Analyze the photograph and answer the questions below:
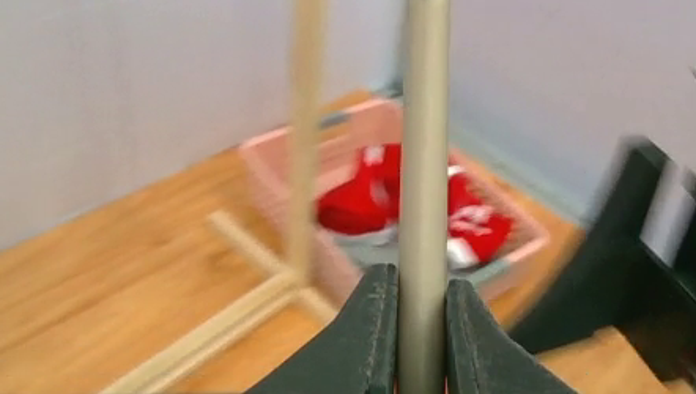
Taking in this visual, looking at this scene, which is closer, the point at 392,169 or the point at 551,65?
the point at 392,169

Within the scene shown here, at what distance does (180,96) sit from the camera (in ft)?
2.614

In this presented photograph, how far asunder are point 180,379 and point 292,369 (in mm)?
578

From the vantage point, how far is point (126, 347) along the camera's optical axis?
663mm

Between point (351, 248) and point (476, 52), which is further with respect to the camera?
point (476, 52)

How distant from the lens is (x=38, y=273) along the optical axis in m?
0.722

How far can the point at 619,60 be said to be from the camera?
80.2 cm

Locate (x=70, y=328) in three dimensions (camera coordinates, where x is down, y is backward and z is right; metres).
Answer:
(0.124, -0.674, -0.259)

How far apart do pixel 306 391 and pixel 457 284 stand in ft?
0.181

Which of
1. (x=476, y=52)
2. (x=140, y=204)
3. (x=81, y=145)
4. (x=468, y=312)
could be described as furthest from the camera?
(x=476, y=52)

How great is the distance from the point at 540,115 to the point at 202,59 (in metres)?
0.452

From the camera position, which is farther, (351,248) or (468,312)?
(351,248)

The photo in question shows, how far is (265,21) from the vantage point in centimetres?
82.4

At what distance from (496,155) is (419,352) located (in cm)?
91.7

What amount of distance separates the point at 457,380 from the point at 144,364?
56.0 centimetres

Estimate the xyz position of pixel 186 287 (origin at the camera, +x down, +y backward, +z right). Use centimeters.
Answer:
(9.3, -72.2, -16.3)

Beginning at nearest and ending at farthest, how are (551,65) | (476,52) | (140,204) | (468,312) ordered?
1. (468,312)
2. (140,204)
3. (551,65)
4. (476,52)

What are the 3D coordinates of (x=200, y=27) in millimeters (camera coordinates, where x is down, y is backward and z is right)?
(-183, -764, -156)

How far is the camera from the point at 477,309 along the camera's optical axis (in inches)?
4.64

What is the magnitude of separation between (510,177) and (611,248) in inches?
27.54

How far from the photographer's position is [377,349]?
0.330 ft

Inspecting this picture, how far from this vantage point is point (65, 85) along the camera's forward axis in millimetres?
689

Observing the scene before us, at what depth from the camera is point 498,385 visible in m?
0.084
